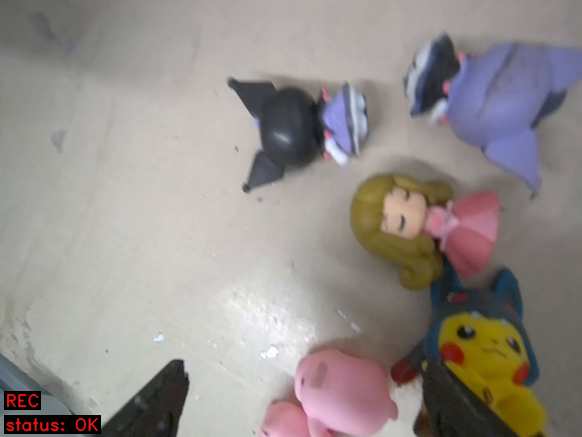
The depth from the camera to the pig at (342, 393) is 13 centimetres.
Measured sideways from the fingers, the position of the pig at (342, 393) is 2 centimetres right.
